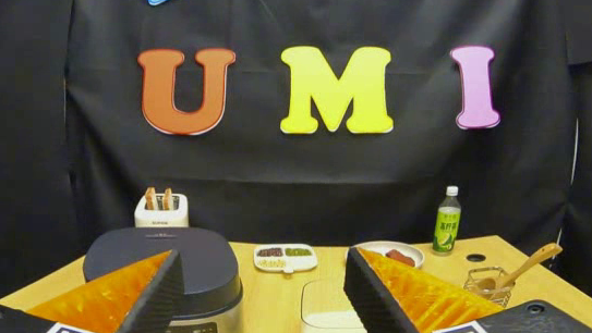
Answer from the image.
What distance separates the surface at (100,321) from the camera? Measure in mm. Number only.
89
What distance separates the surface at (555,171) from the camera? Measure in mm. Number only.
1014
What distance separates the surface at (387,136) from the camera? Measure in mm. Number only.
1060
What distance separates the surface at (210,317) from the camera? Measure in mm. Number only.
408
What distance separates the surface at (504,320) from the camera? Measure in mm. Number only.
79
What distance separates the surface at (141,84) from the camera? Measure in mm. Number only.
1026
